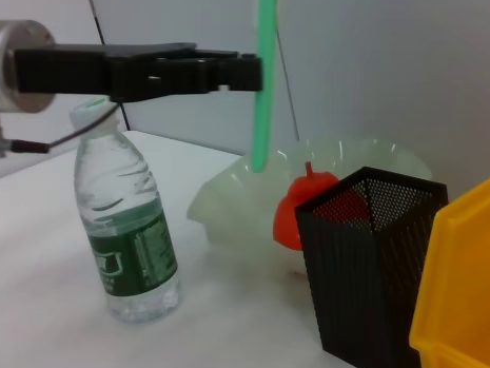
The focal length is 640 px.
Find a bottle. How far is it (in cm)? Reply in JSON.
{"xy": [115, 185], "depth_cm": 48.1}
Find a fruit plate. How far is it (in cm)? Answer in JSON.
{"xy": [234, 204], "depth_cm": 61.8}
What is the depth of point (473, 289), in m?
0.366
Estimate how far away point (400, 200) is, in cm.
44.0
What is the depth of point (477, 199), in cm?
36.3
